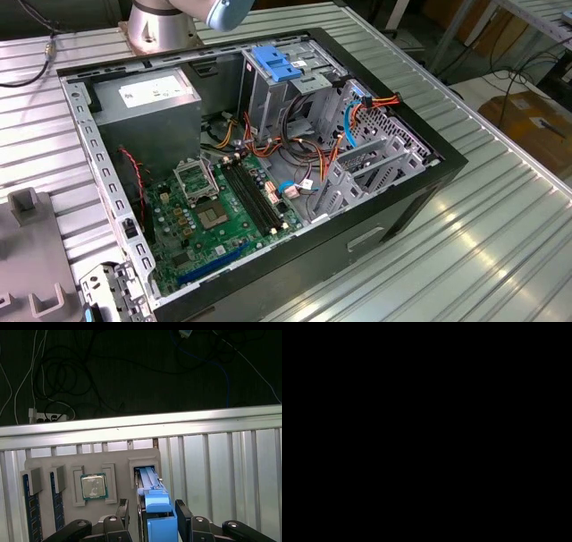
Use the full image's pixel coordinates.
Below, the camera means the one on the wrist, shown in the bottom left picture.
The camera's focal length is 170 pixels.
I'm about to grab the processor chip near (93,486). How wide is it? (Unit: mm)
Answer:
36 mm
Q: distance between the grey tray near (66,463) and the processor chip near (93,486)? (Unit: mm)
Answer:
54 mm
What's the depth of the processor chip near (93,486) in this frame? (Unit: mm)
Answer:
251 mm
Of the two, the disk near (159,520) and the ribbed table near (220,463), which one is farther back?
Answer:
The ribbed table
